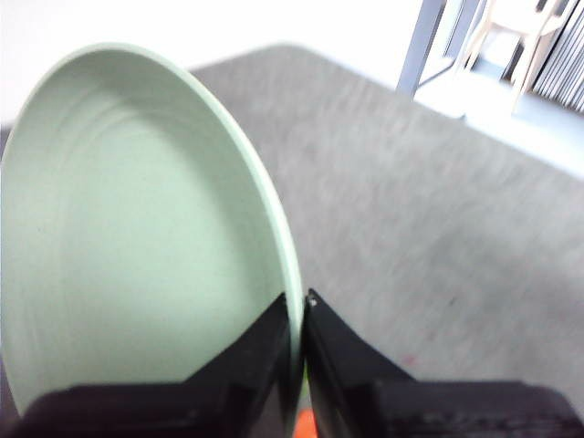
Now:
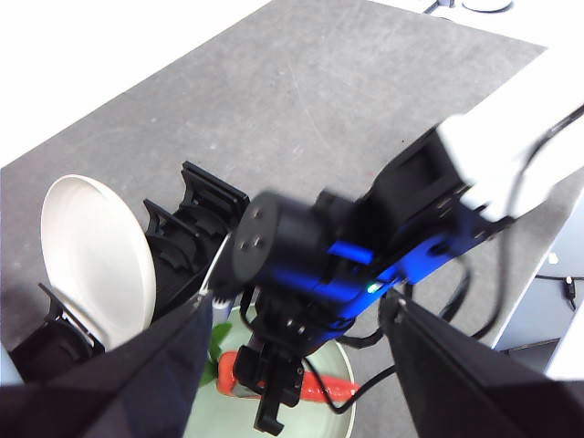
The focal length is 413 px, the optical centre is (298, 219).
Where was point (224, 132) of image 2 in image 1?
hidden
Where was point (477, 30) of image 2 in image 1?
[512, 146]
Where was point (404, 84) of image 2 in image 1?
[437, 202]
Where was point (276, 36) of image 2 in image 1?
[258, 97]
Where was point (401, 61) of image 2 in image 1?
[428, 168]
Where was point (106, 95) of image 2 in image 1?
out of view
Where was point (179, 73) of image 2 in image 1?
hidden
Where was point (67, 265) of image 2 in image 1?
out of view
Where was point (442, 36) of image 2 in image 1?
[472, 145]
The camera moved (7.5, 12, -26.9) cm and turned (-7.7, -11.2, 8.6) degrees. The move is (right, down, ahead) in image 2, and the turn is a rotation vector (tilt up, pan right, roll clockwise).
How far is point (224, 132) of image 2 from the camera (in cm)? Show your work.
In image 1: hidden, so can't triangulate
Estimated depth ≈ 70.7 cm
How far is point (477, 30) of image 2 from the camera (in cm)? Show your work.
In image 1: (512, 146)
Lens distortion: small
With the camera's turn undone = (512, 146) rotated by (7.7, 11.2, -8.6) degrees = (619, 28)
Parallax in x = 619 − 477 = 142 px
Pixels from centre = 619 − 298 = 321 px
Depth = (focal length × move right − pixels from centre × move ahead) / parallax = (413 × 7.5 − 321 × (-26.9)) / 142 = (3097.5 − (-8634.9)) / 142 = 11732.4 / 142 = 82.6 cm
